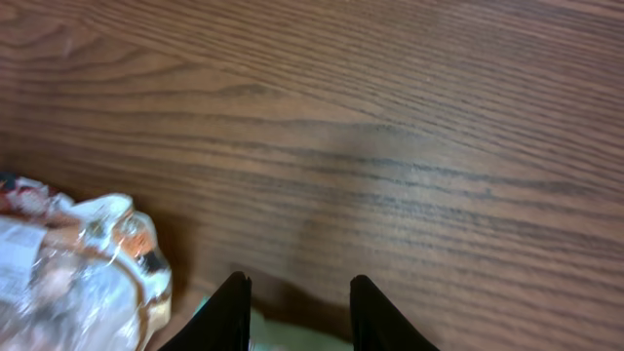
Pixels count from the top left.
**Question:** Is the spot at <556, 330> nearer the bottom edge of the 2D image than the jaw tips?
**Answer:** Yes.

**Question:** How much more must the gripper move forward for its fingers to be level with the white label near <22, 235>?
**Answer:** The white label near <22, 235> is 6.4 centimetres ahead.

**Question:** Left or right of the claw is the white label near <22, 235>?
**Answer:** Going by the photo, left.

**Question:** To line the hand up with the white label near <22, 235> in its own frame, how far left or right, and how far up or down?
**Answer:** Shift 15.2 centimetres to the left and 2.7 centimetres down.

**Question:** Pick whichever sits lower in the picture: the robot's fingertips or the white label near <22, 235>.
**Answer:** In the picture, the robot's fingertips appear lower than the white label near <22, 235>.

